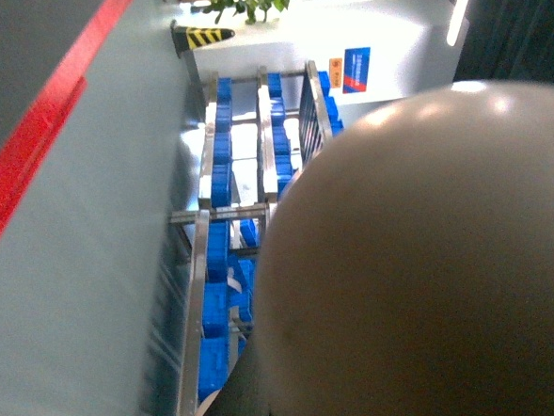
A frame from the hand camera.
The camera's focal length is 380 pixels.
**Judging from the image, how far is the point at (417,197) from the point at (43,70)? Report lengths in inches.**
About 14.1 in apart.

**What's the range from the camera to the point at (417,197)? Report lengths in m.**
About 0.064 m from the camera.

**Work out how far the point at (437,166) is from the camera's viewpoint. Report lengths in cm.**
The depth is 6.6 cm.

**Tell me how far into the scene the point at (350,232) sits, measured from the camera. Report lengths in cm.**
6.6 cm, roughly.

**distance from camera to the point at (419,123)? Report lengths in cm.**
I'd say 7.2 cm.

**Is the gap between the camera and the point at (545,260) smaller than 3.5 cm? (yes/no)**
no

